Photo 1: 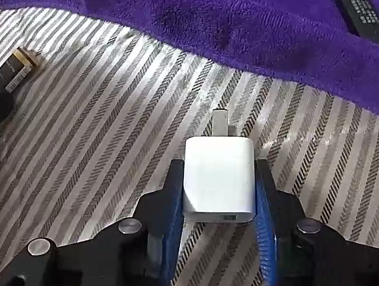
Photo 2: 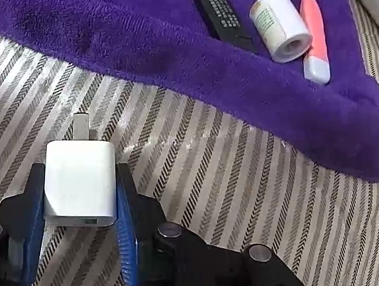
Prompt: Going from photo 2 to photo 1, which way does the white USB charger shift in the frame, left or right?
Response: right

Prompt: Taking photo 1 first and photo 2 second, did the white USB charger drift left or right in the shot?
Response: left

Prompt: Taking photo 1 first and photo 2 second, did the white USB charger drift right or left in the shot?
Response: left

